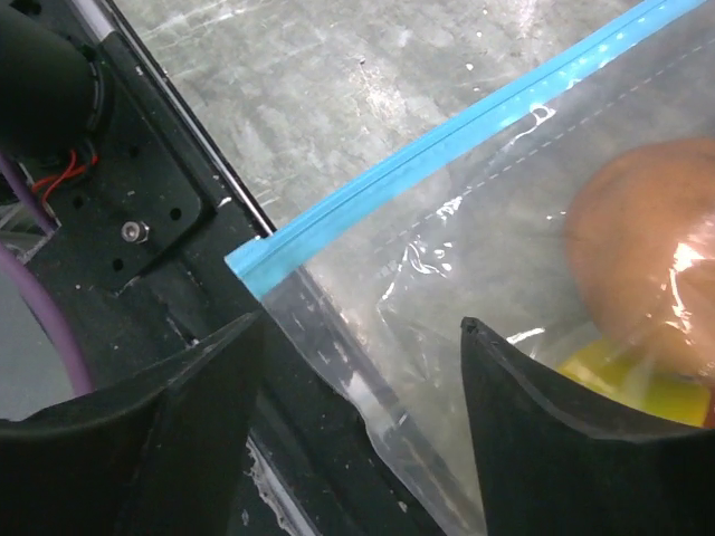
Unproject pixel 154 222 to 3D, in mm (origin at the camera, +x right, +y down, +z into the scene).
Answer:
(-100, -22, 242)

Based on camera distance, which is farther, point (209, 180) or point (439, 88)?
point (209, 180)

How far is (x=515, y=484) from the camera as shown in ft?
0.287

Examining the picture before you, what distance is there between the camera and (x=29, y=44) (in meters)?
0.207

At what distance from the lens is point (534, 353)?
8.10 inches

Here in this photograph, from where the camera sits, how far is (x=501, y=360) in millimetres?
103

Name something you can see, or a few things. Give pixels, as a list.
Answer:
- black frame rail (222, 266)

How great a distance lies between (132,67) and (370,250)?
0.160m

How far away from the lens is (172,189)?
240 millimetres

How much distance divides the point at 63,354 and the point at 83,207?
4.03 inches

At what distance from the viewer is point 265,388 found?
9.15 inches

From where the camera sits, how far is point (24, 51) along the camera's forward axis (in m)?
0.204

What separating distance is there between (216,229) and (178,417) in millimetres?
166

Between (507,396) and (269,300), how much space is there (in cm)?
15.8

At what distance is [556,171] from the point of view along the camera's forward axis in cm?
20.6

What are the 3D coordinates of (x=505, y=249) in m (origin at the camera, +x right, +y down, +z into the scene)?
(0.065, -0.008, 0.210)

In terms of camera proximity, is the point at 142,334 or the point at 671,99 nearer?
the point at 671,99

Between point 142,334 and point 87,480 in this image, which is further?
point 142,334
